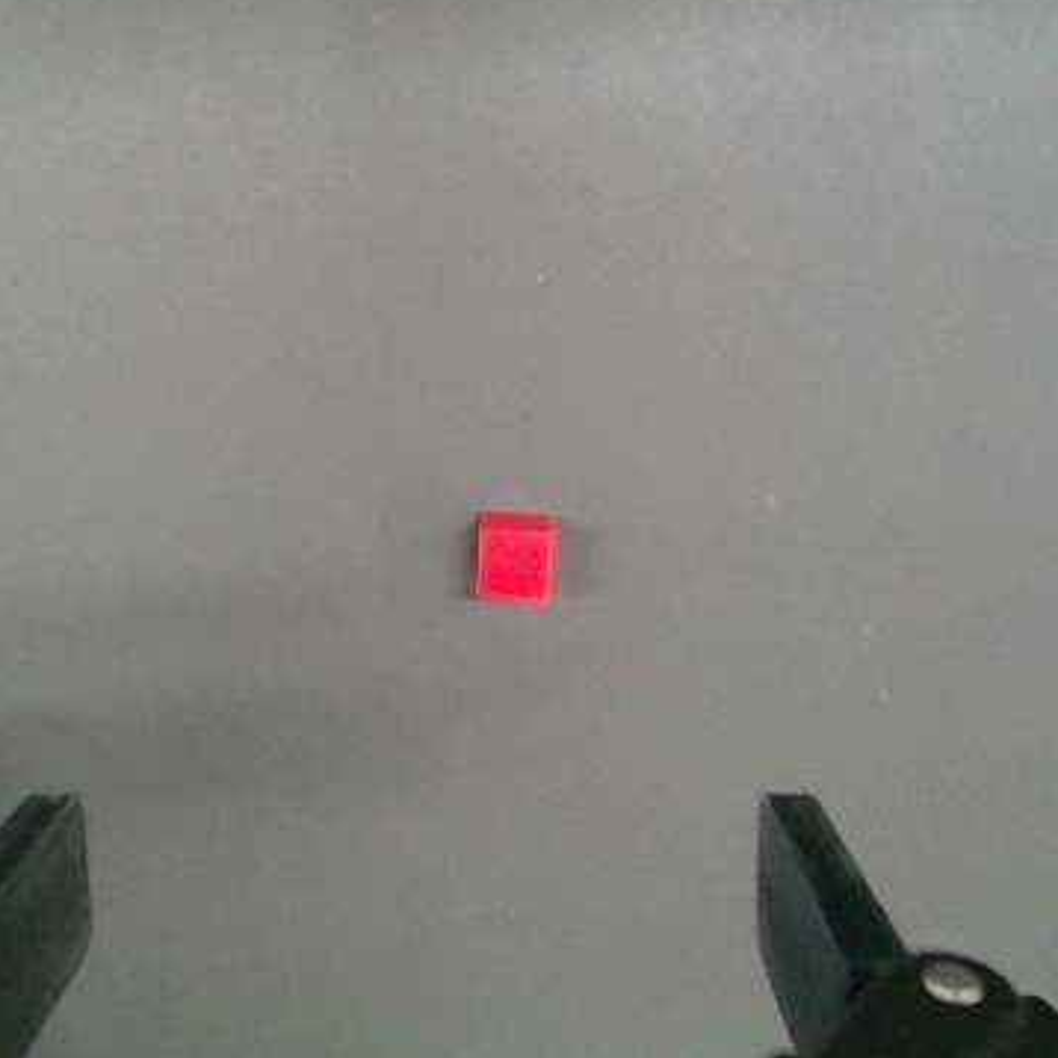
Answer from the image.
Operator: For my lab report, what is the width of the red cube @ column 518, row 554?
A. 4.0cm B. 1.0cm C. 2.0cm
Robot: A
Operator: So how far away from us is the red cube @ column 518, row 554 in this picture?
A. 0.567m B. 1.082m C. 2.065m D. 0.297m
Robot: A
